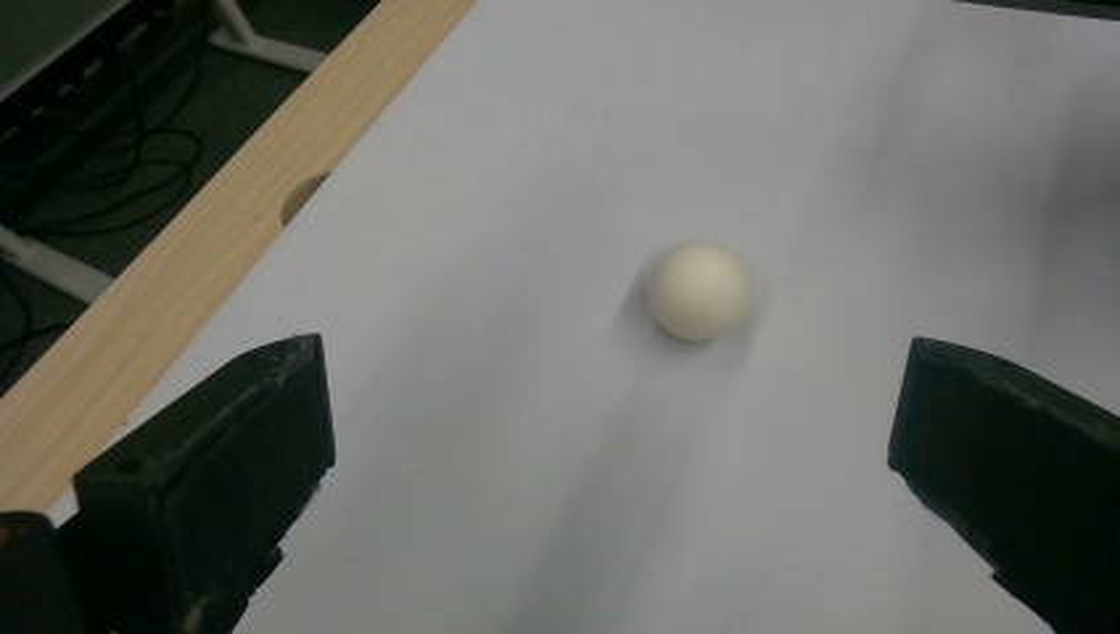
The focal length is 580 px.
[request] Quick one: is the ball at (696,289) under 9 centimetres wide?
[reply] yes
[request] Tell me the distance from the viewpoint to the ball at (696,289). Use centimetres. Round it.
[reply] 22 centimetres
